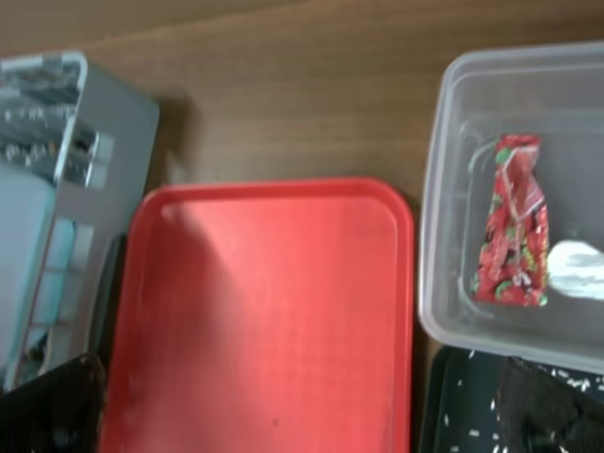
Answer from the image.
Q: Of the point at column 540, row 313 and the point at column 107, row 107, which lies nearer to the camera?
A: The point at column 540, row 313.
Q: Is the point at column 180, row 307 farther from the camera than the point at column 412, row 342?
A: Yep.
Q: Which is closer: the point at column 204, row 144, the point at column 253, row 423?
A: The point at column 253, row 423.
Q: Compute the norm of the vector from the point at column 253, row 423 to the point at column 204, row 144. A rough figure will do.
A: 29 cm.
Q: Need depth of the point at column 64, row 340 from the camera. A rough figure will do.
A: 40 cm.
